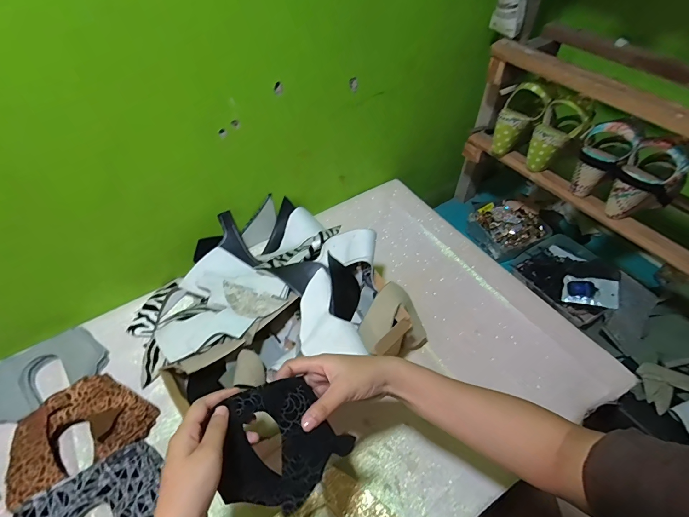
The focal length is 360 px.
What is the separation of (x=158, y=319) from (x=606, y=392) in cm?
75.7

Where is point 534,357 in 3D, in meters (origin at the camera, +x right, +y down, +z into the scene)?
(0.318, 0.166, 0.604)

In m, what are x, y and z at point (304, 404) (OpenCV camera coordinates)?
(-0.041, 0.151, 0.373)

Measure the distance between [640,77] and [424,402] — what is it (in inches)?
28.91

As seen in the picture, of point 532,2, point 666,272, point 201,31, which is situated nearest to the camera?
point 201,31

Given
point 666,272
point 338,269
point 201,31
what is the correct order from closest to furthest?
point 201,31 → point 338,269 → point 666,272

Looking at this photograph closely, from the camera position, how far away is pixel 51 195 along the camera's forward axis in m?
0.51

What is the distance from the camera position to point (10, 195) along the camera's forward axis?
479 mm

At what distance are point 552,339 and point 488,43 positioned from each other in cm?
60.5

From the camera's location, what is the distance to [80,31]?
424mm

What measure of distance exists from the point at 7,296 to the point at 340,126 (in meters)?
0.63

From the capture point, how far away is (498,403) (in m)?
0.38

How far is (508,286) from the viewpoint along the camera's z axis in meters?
0.68

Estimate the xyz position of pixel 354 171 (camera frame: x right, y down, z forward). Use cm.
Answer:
(2.2, -19.5, 81.1)

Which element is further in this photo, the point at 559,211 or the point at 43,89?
the point at 559,211

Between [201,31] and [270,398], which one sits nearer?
[270,398]

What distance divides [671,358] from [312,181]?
0.81m

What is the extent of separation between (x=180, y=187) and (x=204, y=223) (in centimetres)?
8.0

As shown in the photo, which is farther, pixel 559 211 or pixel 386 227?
pixel 559 211

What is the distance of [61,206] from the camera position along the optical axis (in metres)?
0.52

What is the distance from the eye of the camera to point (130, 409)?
537 millimetres

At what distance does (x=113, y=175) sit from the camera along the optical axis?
0.54 m

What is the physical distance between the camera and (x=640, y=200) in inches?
23.49
